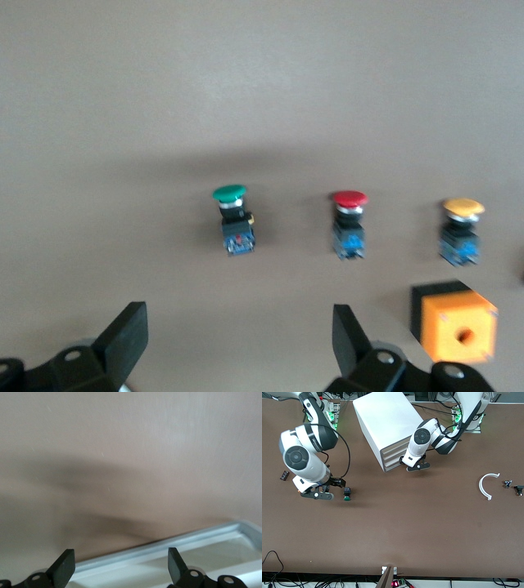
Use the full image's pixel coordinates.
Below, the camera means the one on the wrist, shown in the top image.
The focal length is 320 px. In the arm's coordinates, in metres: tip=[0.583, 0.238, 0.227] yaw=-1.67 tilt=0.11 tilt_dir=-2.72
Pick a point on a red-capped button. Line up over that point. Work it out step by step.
Red-capped button: pixel (350, 222)
Where the gripper would land: (242, 210)
Error right in the picture: about 0.125 m
Error up in the picture: about -0.016 m
Picture right, in the arm's axes = (cos(yaw), sin(yaw)) = (cos(-1.67), sin(-1.67)) = (-0.099, -0.995)
Picture up, in the arm's axes = (-sin(yaw), cos(yaw)) = (0.995, -0.099)
Move = error right * picture right + error up * picture up = 0.125 * (-0.099, -0.995) + (-0.016) * (0.995, -0.099) = (-0.028, -0.123) m
Goal = tip + move = (0.583, 0.238) + (-0.028, -0.123) = (0.555, 0.115) m
Length of the move = sqrt((-0.028)^2 + (-0.123)^2) = 0.126 m
Lined up before the move (within 0.02 m)? 0.126 >= 0.02, so no
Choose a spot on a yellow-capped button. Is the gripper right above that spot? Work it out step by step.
Yellow-capped button: pixel (460, 230)
Where the gripper would land: (242, 210)
Error right in the picture: about 0.267 m
Error up in the picture: about -0.033 m
Picture right, in the arm's axes = (cos(yaw), sin(yaw)) = (cos(-1.67), sin(-1.67)) = (-0.099, -0.995)
Picture up, in the arm's axes = (-sin(yaw), cos(yaw)) = (0.995, -0.099)
Move = error right * picture right + error up * picture up = 0.267 * (-0.099, -0.995) + (-0.033) * (0.995, -0.099) = (-0.059, -0.262) m
Goal = tip + move = (0.583, 0.238) + (-0.059, -0.262) = (0.524, -0.024) m
Length of the move = sqrt((-0.059)^2 + (-0.262)^2) = 0.269 m
Lined up (within 0.02 m)? 0.269 >= 0.02, so no
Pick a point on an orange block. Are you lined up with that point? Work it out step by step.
Orange block: pixel (454, 322)
Where the gripper would land: (242, 210)
Error right in the picture: about 0.252 m
Error up in the picture: about -0.140 m
Picture right, in the arm's axes = (cos(yaw), sin(yaw)) = (cos(-1.67), sin(-1.67)) = (-0.099, -0.995)
Picture up, in the arm's axes = (-sin(yaw), cos(yaw)) = (0.995, -0.099)
Move = error right * picture right + error up * picture up = 0.252 * (-0.099, -0.995) + (-0.140) * (0.995, -0.099) = (-0.164, -0.237) m
Goal = tip + move = (0.583, 0.238) + (-0.164, -0.237) = (0.419, 0.001) m
Length of the move = sqrt((-0.164)^2 + (-0.237)^2) = 0.288 m
Lined up (within 0.02 m)? 0.288 >= 0.02, so no
